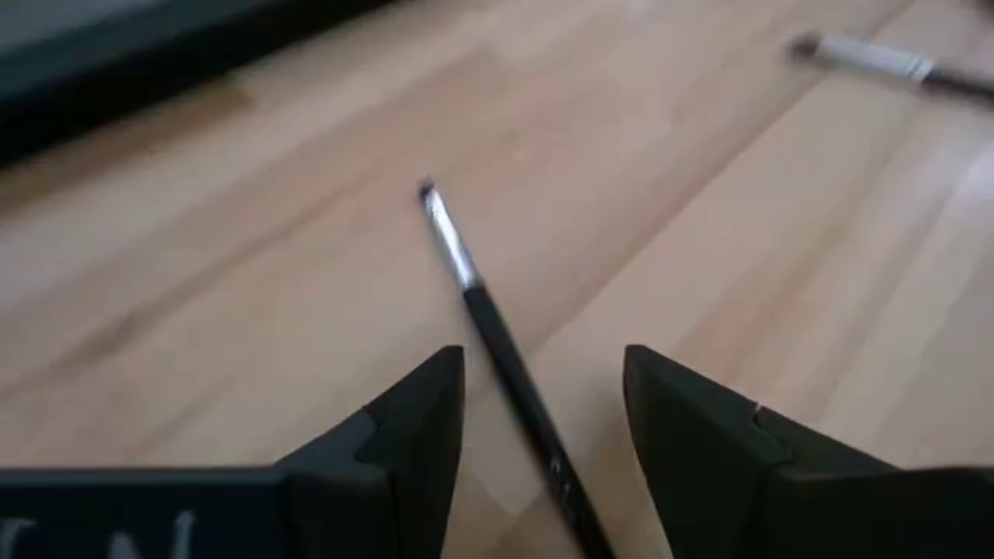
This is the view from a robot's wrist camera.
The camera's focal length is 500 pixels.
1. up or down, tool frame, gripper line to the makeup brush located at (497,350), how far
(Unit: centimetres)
0.1 up
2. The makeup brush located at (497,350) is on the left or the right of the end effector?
left
